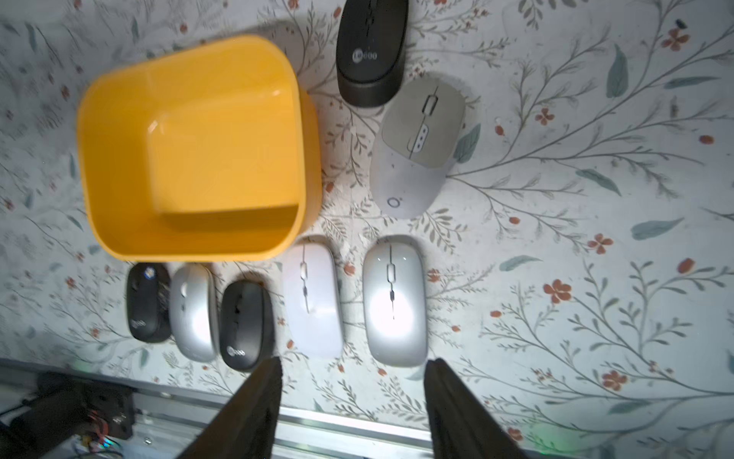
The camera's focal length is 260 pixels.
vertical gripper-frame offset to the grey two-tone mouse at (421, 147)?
up by 0.048 m
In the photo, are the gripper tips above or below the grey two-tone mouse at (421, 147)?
below
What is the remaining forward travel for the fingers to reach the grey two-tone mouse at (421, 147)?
roughly 0.144 m
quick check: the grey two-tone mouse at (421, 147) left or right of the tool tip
right
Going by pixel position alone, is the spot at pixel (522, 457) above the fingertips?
no
